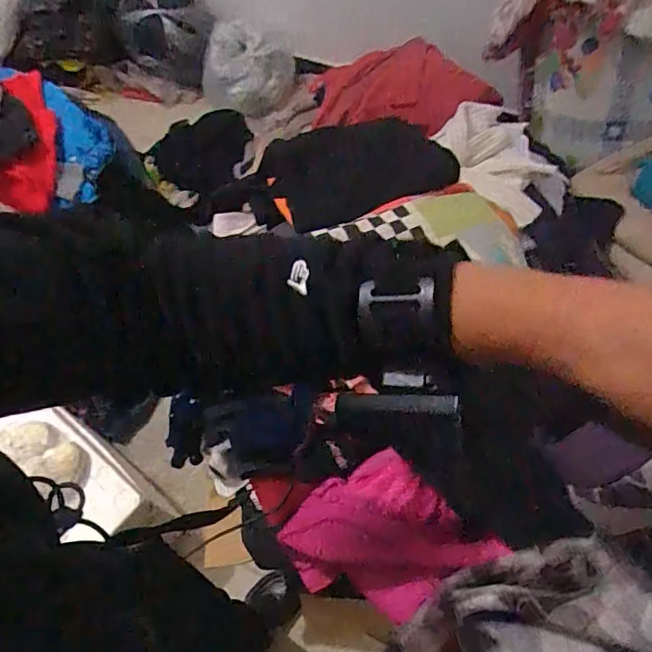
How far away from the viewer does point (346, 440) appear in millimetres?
763

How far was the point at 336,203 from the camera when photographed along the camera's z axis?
1.021 m

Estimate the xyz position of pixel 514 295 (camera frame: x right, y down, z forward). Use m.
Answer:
(0.075, -0.012, 0.205)

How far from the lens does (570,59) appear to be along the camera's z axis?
4.472 ft

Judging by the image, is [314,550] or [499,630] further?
[314,550]

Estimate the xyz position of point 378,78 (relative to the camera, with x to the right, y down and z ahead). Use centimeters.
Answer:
(14.7, -69.8, 144.1)

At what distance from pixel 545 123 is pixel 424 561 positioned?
127.4 centimetres

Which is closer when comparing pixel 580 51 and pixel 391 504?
pixel 391 504

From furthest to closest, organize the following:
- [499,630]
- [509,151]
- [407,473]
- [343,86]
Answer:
[343,86], [509,151], [407,473], [499,630]

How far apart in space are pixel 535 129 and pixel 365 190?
0.805 metres

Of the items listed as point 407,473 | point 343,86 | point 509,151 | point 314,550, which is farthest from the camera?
point 343,86

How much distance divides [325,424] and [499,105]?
1085 mm

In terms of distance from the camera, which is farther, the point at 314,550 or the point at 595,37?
the point at 595,37

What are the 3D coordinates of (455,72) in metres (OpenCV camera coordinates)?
(0.337, -0.662, 1.337)

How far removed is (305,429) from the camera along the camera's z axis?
2.481 feet

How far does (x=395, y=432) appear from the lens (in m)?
0.765

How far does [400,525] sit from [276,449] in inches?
8.26

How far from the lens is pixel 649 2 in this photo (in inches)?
48.45

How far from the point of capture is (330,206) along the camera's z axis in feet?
3.365

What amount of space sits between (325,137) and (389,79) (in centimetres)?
60.7

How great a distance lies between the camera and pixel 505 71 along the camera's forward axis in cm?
149.3

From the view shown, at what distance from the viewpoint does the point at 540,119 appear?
1481 millimetres

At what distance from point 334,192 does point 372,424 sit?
482 millimetres
